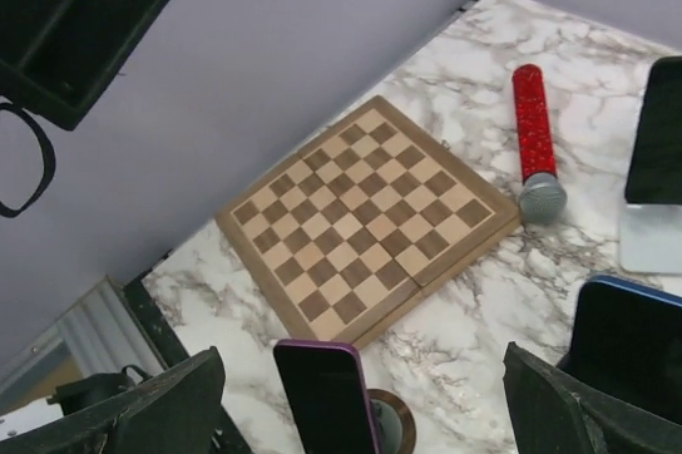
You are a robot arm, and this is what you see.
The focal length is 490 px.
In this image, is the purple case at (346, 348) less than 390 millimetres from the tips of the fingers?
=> yes
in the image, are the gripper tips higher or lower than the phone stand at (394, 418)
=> higher
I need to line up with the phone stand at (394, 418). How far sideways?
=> 19 millimetres right
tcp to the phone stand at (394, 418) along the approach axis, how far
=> 138 millimetres
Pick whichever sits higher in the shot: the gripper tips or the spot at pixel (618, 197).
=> the spot at pixel (618, 197)
